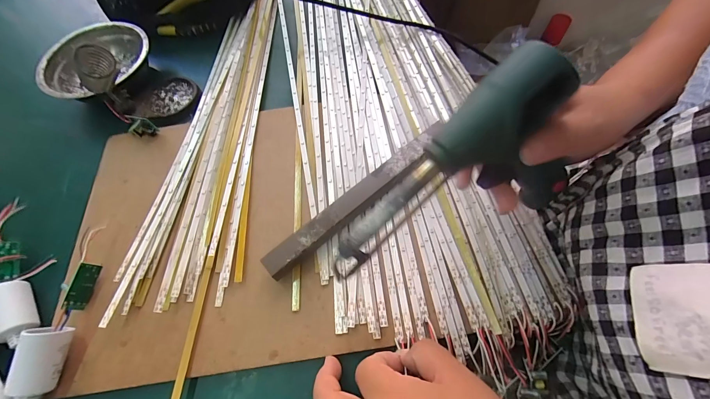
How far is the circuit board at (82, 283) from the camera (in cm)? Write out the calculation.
Opposite edges: (90, 263), (73, 310)
Physical size ≈ 4.3 cm
Apparent size = √((90 − 73)² + (310 − 263)²) = 50 px
Focal length ≈ 310 px
Depth = focal length × physical size ÷ apparent size = 310 × 4.3 ÷ 50 = 26.7 cm
